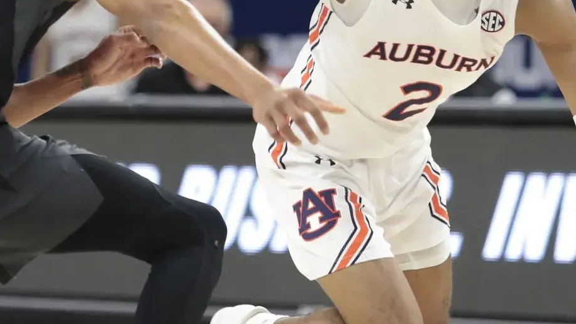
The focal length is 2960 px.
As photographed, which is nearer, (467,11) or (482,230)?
(467,11)

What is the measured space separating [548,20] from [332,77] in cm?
67

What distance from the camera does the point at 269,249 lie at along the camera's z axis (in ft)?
44.0

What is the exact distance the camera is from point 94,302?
13881 millimetres

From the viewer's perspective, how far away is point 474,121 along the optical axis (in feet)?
43.1

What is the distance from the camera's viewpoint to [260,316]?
9464 mm

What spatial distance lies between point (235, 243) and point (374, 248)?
17.1 ft

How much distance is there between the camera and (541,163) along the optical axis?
12.8 meters

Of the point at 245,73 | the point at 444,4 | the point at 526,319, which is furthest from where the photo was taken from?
the point at 526,319

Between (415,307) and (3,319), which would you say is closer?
(415,307)

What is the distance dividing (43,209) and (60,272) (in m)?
6.63

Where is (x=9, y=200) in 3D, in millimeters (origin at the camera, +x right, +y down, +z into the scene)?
(-710, 98, 7540)

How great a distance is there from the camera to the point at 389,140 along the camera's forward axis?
8837 millimetres

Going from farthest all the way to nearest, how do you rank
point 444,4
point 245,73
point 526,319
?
point 526,319
point 444,4
point 245,73

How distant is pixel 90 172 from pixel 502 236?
520 centimetres

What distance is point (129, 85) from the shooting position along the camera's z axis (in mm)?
17697

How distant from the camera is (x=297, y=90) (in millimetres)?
6625

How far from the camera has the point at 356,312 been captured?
8382mm

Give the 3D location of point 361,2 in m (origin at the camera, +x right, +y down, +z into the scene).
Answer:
(0.21, -0.46, 8.52)

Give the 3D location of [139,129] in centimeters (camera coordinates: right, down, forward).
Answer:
(-72, -15, 1427)

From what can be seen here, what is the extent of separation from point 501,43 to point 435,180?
0.75 metres

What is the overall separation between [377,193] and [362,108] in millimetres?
341
